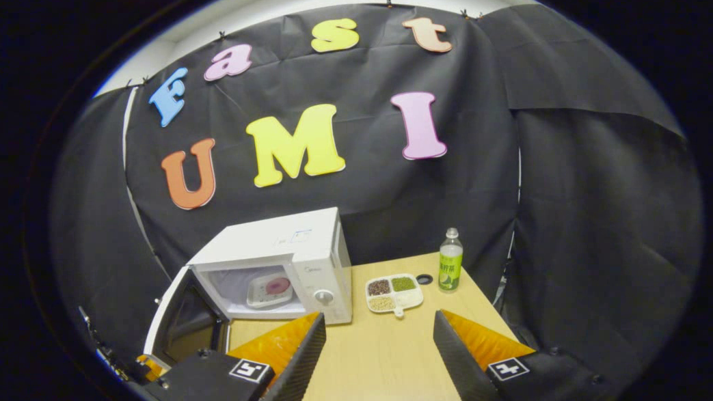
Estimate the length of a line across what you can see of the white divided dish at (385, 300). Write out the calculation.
Actual span ≈ 16.5 cm
Edge pixels: (366, 302), (422, 292)
Span in the image = √((422 - 366)² + (302 - 292)²) = 57 px
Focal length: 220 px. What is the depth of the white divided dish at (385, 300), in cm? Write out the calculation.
Distance = focal length · actual span / span in the image = 220 · 16.5 / 57 = 63.7 cm
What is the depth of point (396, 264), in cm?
77.6
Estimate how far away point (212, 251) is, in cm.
51.3
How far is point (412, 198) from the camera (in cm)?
82.8
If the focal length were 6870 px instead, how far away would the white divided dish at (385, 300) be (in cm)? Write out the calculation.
Distance = focal length · actual span / span in the image = 6870 · 16.5 / 57 = 1988.7 cm
